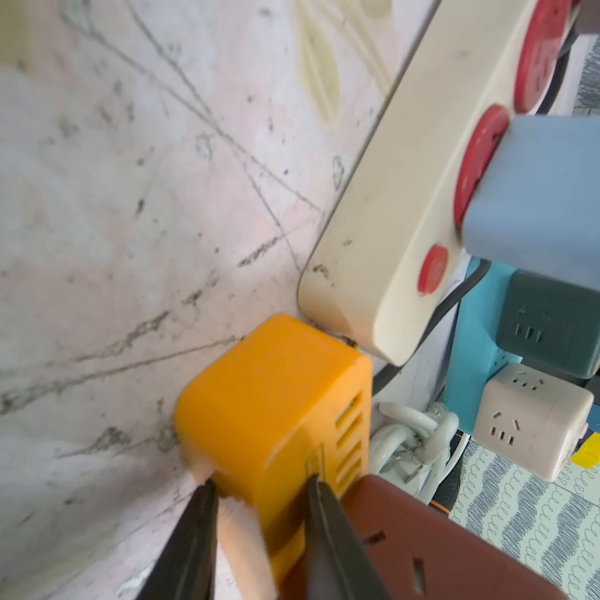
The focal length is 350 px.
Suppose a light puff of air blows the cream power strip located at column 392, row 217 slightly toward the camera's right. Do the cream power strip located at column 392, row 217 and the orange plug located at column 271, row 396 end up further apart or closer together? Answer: further apart
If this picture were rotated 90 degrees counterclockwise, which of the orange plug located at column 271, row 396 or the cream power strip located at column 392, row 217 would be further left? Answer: the cream power strip
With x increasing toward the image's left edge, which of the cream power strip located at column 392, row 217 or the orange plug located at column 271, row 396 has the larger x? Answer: the orange plug
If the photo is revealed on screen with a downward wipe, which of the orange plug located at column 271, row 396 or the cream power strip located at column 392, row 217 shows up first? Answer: the cream power strip
